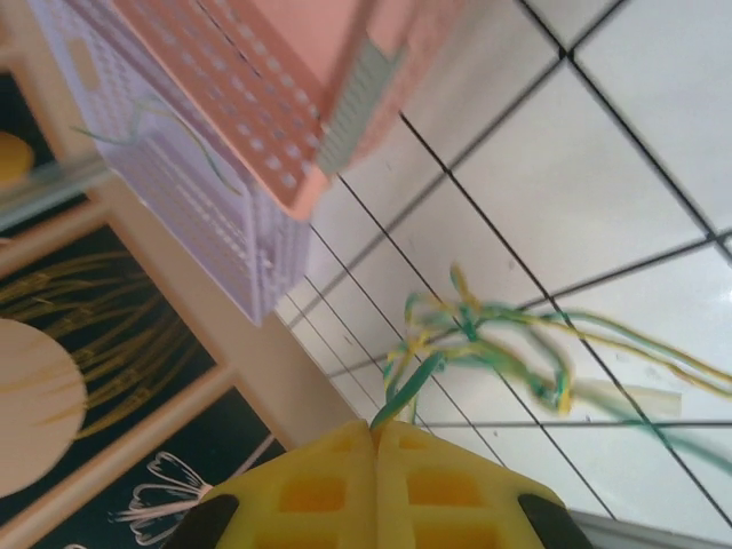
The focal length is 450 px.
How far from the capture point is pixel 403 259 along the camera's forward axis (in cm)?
37.1

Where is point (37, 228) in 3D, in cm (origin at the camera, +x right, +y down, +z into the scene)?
(-52.9, -8.2, 72.0)

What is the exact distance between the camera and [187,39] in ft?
0.954

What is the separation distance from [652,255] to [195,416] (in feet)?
2.290

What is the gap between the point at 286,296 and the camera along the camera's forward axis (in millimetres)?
641

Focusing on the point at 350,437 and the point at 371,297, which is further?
the point at 371,297

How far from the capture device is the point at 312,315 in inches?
23.89

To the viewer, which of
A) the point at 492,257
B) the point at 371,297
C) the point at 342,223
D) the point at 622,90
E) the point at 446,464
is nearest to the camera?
the point at 446,464

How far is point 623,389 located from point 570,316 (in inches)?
2.25

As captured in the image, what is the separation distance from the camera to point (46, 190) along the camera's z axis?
0.721 metres

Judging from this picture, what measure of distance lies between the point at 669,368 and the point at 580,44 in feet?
0.574

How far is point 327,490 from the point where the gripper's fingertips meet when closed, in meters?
0.023

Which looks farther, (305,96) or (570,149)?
(305,96)

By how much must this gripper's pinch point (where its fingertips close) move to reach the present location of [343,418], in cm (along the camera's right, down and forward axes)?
(-4.1, 20.9, 70.0)

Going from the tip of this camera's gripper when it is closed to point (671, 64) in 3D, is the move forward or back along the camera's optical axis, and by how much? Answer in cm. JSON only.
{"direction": "forward", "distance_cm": 7.3}

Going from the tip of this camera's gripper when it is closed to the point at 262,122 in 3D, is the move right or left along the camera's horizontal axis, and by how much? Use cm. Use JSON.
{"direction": "left", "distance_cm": 6.8}

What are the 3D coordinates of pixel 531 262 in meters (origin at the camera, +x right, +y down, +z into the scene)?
(0.100, -0.010, 0.272)

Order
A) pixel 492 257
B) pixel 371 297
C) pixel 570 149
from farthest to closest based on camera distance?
pixel 371 297, pixel 492 257, pixel 570 149

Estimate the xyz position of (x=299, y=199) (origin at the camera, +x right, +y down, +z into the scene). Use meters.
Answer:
(-0.038, -0.045, 0.256)

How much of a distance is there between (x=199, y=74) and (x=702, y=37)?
0.861 ft

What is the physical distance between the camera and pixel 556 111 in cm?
20.7

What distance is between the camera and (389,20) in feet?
0.468

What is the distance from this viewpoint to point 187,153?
58.1 centimetres

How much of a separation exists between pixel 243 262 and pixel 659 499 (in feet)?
1.511

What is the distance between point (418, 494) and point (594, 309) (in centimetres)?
22.5

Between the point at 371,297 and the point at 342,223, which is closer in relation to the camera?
the point at 342,223

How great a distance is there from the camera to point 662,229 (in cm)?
20.3
